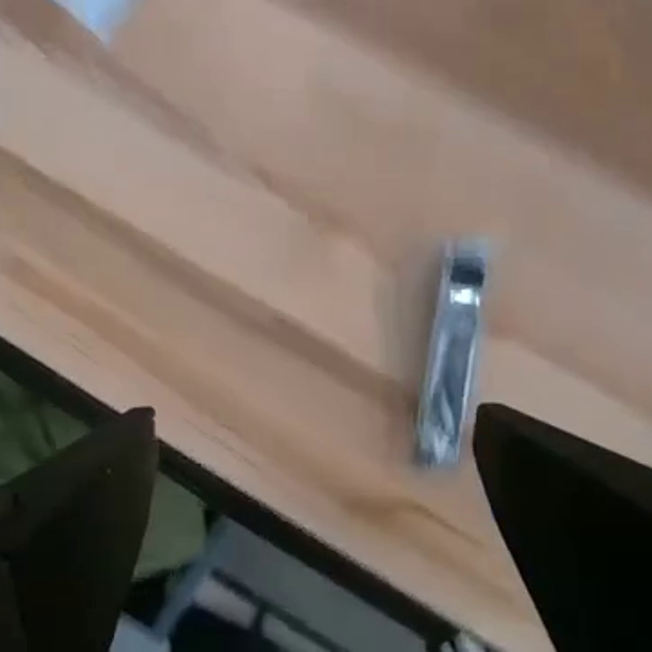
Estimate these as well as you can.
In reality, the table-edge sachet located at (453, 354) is 16 mm wide.
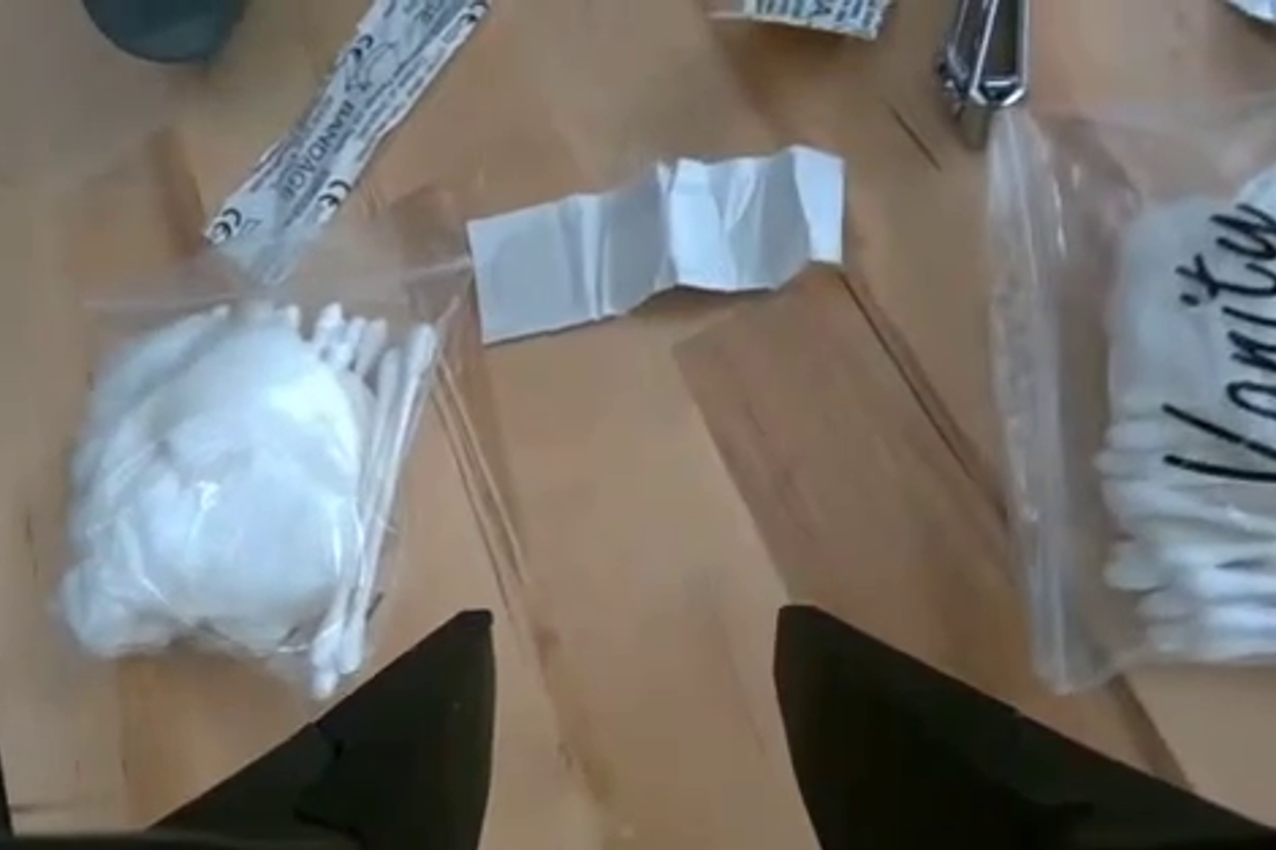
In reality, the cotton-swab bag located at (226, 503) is 67 mm wide.
